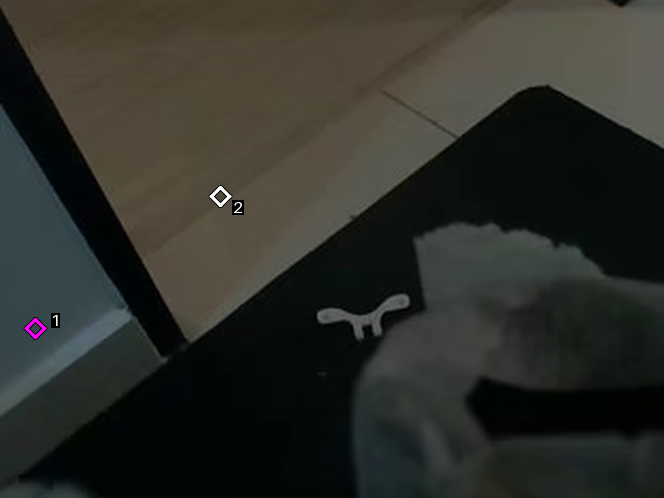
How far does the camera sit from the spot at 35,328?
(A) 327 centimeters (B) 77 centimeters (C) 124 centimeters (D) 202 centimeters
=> B
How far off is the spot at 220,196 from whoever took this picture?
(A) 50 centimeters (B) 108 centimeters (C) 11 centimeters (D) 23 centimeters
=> B
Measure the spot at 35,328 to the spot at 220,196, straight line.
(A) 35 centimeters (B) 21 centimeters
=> A
